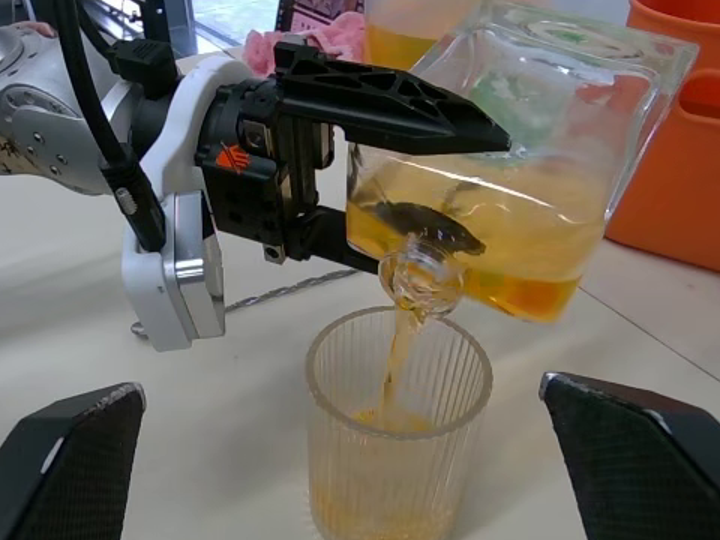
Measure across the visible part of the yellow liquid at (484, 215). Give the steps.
Actual size ≈ 7.4 cm
Edge pixels: (379, 170), (586, 258)
Size in the image = sqrt((586 - 379)^2 + (258 - 170)^2) = 225 px
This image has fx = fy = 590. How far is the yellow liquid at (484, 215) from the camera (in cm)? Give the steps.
Distance = focal length * actual size / size in the image = 590 * 7.4 / 225 = 19.4 cm
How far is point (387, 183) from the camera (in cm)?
19.6
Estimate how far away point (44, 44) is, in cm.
24.5
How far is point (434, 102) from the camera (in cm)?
18.5
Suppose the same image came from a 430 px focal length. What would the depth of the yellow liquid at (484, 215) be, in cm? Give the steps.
Distance = focal length * actual size / size in the image = 430 * 7.4 / 225 = 14.1 cm
